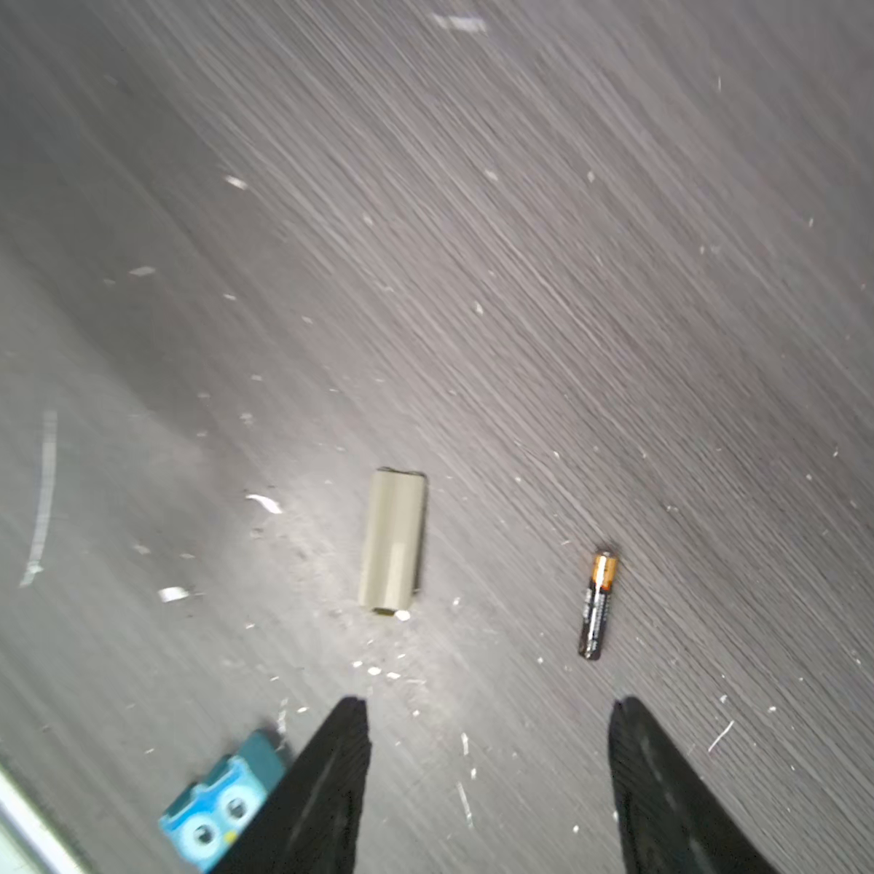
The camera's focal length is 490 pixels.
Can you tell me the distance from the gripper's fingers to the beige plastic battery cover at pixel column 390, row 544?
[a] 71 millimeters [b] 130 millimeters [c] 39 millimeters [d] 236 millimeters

[b] 130 millimeters

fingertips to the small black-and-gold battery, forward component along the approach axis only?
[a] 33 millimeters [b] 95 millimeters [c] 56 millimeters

[b] 95 millimeters

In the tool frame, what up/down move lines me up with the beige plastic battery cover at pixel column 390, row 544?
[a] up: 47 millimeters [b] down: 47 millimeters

[b] down: 47 millimeters

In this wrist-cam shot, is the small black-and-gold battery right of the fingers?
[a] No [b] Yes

[b] Yes

